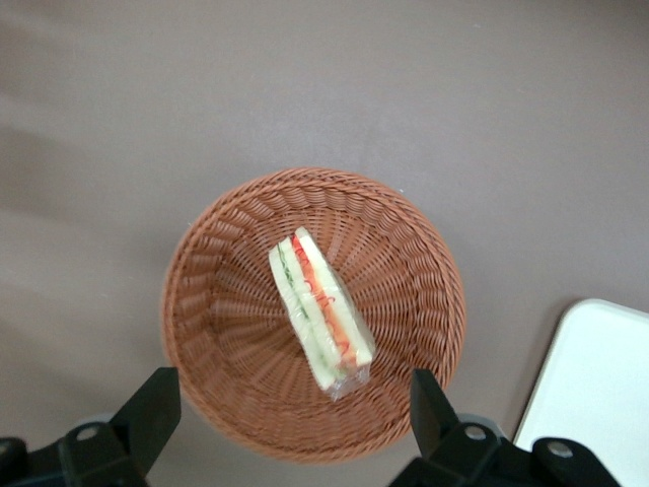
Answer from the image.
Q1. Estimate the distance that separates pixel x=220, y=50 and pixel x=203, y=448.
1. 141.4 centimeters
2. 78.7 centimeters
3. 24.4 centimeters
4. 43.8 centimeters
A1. 4

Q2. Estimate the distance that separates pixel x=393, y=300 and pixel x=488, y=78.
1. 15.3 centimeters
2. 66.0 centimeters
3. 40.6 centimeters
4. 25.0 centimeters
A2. 4

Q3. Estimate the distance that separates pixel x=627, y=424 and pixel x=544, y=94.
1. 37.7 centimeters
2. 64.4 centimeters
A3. 1

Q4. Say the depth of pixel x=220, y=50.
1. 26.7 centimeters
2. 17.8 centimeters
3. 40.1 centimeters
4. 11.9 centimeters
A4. 3

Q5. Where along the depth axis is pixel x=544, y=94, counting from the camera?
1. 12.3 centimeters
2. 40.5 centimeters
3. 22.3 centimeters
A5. 2

